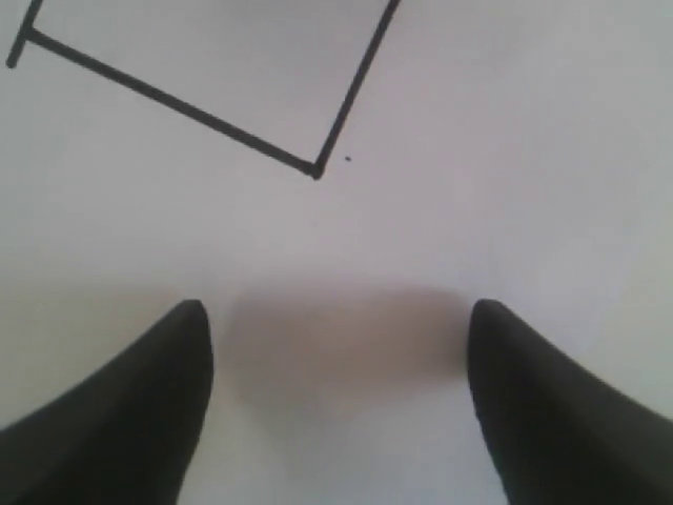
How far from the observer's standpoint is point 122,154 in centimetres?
13.3

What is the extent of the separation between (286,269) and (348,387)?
0.034 meters

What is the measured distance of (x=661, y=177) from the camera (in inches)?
5.07

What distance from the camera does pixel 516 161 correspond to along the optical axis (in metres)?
0.130

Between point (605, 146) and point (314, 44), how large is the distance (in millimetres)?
76

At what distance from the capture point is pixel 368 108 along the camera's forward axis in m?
0.131

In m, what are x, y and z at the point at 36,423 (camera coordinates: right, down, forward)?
(-0.040, 0.026, 0.070)

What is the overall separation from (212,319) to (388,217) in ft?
0.171

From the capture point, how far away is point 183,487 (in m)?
0.135

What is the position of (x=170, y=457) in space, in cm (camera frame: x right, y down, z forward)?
(-2.9, 4.0, 9.3)

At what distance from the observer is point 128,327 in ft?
0.442

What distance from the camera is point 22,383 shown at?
136mm

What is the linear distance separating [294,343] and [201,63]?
7.5 cm

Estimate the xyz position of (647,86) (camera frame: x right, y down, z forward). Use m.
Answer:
(0.076, -0.035, 0.128)

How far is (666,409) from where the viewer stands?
131 millimetres

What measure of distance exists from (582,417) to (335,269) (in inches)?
2.70

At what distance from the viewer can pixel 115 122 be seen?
133mm

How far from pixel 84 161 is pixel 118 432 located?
0.085 metres
